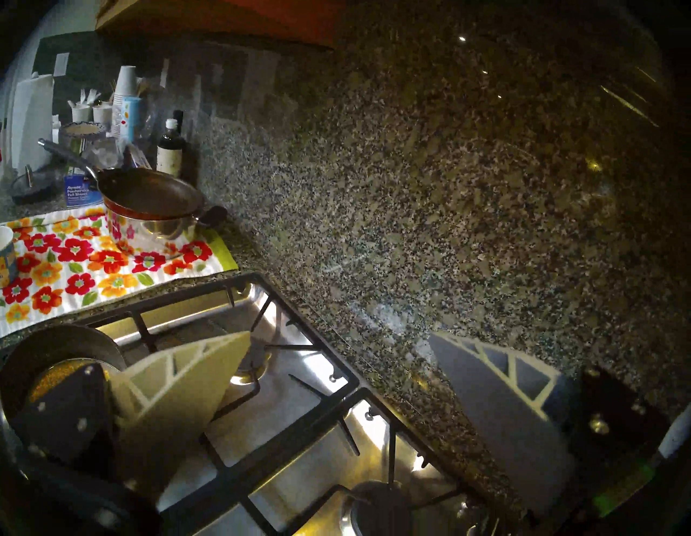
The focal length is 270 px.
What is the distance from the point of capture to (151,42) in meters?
0.903

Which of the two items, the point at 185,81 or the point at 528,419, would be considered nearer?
the point at 528,419

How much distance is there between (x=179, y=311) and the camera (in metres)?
0.422

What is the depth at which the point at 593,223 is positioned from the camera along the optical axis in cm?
23.5

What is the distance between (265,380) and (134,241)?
1.190 feet

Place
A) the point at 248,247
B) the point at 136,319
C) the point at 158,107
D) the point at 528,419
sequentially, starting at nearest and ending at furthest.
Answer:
the point at 528,419, the point at 136,319, the point at 248,247, the point at 158,107

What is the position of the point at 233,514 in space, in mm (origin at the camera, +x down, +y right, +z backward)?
(265, -114, -227)

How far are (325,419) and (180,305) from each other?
1.002ft

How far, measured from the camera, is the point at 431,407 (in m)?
0.421

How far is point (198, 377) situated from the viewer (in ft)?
0.233

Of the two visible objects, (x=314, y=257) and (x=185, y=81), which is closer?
(x=314, y=257)

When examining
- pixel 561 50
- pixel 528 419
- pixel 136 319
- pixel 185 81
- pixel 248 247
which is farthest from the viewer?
pixel 185 81

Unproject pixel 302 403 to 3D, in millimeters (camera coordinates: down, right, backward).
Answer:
(198, -56, -367)

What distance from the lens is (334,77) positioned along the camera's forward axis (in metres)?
0.397

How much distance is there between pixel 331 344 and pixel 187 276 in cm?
31.2

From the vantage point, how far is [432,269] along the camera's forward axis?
370 millimetres

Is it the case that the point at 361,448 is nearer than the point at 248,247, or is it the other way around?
the point at 361,448

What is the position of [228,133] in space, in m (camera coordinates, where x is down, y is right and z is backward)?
(-0.332, -0.283, -0.625)

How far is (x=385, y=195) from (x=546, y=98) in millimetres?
234

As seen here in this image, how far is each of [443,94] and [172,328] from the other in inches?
20.08

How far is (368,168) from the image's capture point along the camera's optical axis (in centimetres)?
39.8

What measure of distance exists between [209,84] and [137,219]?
0.465 meters

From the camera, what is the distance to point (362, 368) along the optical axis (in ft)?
1.593
